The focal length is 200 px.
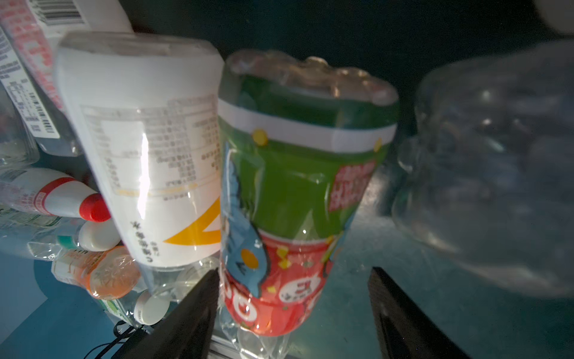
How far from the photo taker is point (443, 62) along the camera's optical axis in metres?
0.08

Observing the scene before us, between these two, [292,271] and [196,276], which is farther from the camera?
[196,276]

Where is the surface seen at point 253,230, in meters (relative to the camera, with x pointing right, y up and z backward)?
(-0.011, -0.020, -0.067)

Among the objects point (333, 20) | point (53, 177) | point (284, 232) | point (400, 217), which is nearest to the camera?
point (284, 232)

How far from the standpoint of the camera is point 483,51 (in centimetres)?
7.4

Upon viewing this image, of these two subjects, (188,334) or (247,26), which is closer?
(188,334)

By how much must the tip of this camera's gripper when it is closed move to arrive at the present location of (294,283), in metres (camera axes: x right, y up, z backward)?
(0.004, 0.008, 0.017)

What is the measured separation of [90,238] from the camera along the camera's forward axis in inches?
9.45

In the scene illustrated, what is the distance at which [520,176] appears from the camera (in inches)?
3.25

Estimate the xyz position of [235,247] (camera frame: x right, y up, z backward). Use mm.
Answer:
(-20, -28, -75)

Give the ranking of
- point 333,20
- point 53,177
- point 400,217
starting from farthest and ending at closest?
point 53,177, point 400,217, point 333,20

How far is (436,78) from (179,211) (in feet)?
0.39

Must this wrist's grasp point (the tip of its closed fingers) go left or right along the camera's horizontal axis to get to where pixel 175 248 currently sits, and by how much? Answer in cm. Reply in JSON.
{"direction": "left", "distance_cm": 5.3}

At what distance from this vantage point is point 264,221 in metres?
0.06

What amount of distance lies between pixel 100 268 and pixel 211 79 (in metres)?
0.30

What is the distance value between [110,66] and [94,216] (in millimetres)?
255

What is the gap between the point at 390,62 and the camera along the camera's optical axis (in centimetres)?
8.7

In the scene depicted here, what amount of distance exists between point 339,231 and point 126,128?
0.08 meters

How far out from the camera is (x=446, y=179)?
0.09 metres

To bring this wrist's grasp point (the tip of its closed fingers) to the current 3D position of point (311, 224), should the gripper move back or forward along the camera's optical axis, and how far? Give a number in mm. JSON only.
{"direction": "back", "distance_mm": 31}

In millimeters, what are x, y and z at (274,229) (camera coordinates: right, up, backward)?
(-4, -19, -64)

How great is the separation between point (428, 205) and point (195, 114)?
114 mm

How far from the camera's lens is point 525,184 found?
83 mm

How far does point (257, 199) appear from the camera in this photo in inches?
2.41

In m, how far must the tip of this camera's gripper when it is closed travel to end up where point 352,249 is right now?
0.06

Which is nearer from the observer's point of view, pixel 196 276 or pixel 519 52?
pixel 519 52

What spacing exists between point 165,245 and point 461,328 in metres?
0.18
